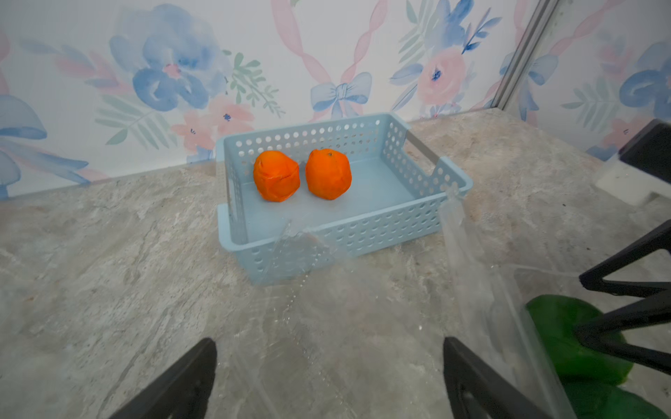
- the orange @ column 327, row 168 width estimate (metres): 0.070
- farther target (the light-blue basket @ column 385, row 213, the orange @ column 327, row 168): orange
